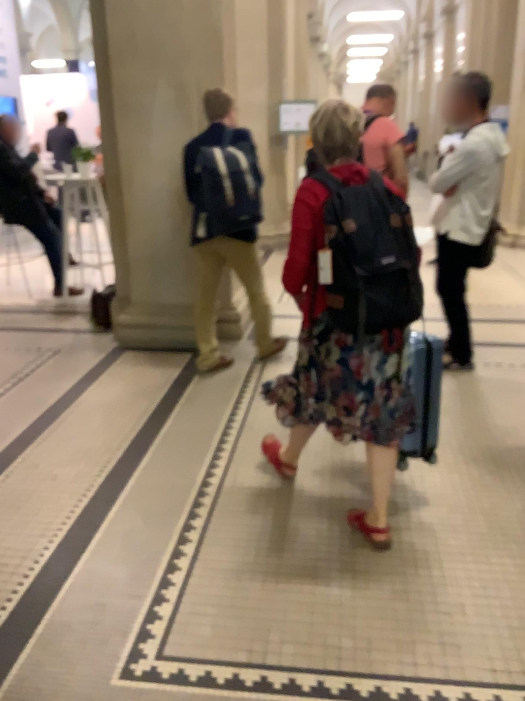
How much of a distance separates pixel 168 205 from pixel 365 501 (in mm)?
2608

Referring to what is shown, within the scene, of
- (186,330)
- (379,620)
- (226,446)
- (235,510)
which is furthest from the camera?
(186,330)

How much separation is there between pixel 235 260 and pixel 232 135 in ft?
2.37

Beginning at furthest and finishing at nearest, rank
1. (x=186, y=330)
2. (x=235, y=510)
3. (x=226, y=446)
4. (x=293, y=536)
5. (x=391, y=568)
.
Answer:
(x=186, y=330) > (x=226, y=446) > (x=235, y=510) > (x=293, y=536) > (x=391, y=568)

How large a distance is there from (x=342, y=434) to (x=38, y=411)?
6.45 ft

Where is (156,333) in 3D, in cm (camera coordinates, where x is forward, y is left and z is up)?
(455, 77, 12)

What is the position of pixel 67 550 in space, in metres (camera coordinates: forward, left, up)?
(2.33, 0.72, -0.74)

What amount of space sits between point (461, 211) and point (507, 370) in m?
1.07

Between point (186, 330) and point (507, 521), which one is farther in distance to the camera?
point (186, 330)

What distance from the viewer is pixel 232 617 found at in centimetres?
200

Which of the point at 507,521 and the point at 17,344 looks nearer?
the point at 507,521

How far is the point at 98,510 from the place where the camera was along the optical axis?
8.46 feet

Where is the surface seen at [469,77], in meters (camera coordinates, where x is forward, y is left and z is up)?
(3.52, -1.17, 1.54)

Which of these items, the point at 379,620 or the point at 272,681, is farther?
the point at 379,620

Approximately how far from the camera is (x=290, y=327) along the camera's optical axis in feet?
14.7

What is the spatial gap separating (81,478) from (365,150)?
2.23m

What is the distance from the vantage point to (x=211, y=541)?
2378 millimetres

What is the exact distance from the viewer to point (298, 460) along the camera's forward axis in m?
2.89

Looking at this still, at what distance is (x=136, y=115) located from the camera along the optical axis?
413 cm

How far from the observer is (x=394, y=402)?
226cm

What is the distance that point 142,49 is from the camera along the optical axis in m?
4.00

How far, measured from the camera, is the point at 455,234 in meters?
3.67

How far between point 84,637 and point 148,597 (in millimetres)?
239
